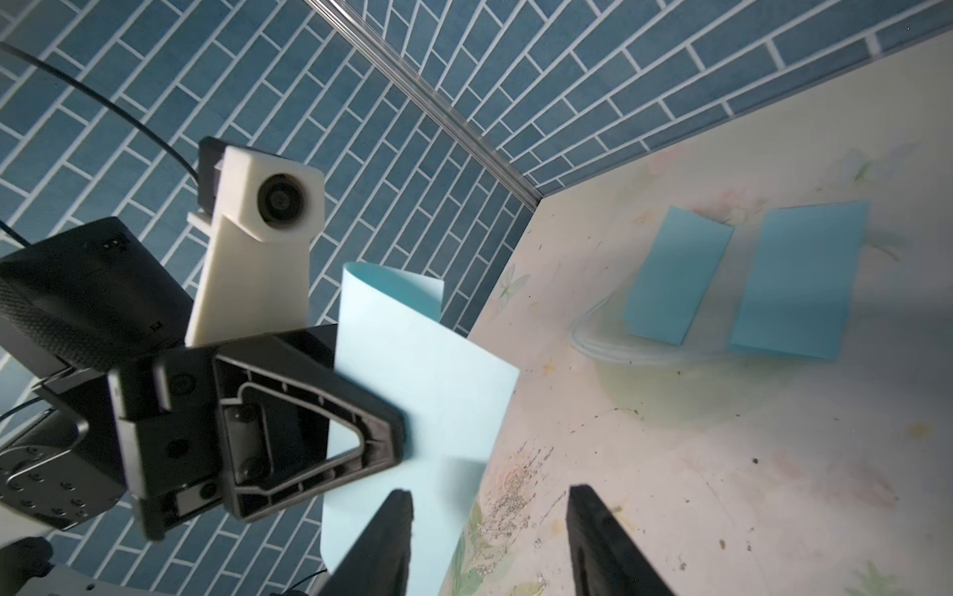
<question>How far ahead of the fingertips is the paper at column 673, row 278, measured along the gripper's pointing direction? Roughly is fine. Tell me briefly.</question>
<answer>9 inches more.</answer>
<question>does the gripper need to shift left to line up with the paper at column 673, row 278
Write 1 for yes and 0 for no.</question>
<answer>0</answer>
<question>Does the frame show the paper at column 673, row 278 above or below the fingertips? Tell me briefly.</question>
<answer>The paper at column 673, row 278 appears above the fingertips in the frame.</answer>
